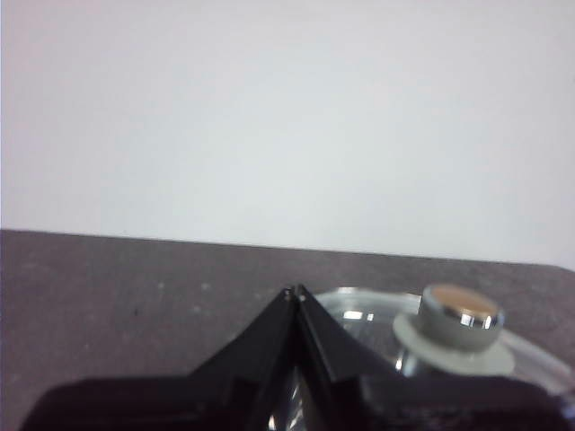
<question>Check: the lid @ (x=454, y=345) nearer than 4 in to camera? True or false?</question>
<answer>false</answer>
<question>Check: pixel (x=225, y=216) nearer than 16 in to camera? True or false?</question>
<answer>false</answer>
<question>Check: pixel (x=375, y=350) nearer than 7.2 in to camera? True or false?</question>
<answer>false</answer>
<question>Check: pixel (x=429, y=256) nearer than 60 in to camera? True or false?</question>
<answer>true</answer>
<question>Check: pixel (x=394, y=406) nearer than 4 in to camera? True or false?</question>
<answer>true</answer>
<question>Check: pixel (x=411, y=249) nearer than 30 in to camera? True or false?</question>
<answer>false</answer>
